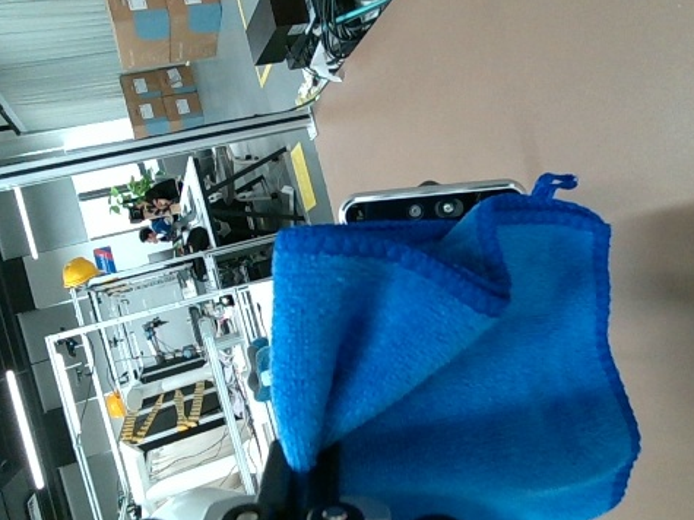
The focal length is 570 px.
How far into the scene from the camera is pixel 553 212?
0.177 meters

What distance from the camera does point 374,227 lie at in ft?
0.577

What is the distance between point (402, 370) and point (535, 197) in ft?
0.225

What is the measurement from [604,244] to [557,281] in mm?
18

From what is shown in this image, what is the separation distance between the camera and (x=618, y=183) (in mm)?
544

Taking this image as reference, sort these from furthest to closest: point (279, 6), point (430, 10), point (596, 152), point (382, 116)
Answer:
1. point (279, 6)
2. point (382, 116)
3. point (430, 10)
4. point (596, 152)

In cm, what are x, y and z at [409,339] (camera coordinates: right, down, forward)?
(1.8, 2.3, 16.4)

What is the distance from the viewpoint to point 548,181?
0.696 ft

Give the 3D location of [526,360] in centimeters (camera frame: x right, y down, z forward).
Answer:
(5.8, 3.2, 18.2)

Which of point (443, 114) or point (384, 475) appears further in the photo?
point (443, 114)

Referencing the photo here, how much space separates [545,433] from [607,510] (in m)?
0.032

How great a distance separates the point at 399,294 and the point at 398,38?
31.62 inches

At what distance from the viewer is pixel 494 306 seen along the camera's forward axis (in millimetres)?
162

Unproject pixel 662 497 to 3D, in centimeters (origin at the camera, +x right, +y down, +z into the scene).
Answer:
(32.9, 24.8, 58.4)

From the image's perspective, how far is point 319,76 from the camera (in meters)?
1.179

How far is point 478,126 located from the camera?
0.735m

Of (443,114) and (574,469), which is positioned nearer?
(574,469)

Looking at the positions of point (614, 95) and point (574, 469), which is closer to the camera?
point (574, 469)

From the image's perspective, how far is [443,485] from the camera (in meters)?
0.176

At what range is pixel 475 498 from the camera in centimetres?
17.7

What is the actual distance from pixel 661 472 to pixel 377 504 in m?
0.570

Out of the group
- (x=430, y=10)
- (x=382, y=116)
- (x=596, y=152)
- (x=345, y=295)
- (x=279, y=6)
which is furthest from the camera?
(x=279, y=6)
